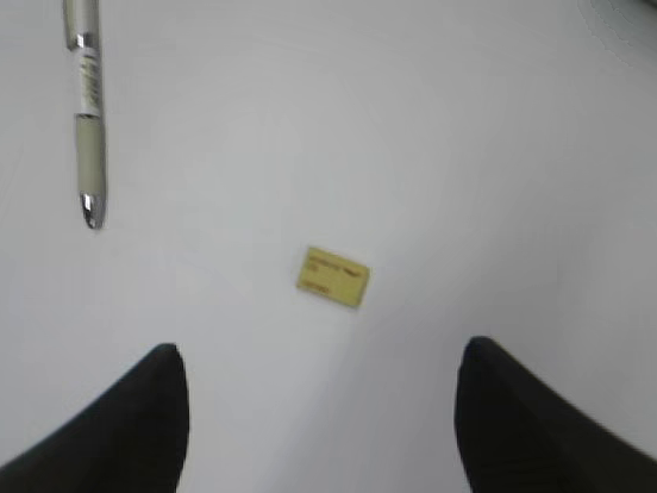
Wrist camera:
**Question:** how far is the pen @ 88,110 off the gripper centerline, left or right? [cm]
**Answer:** 11.0 cm left

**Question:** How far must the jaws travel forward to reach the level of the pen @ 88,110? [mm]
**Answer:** Around 193 mm

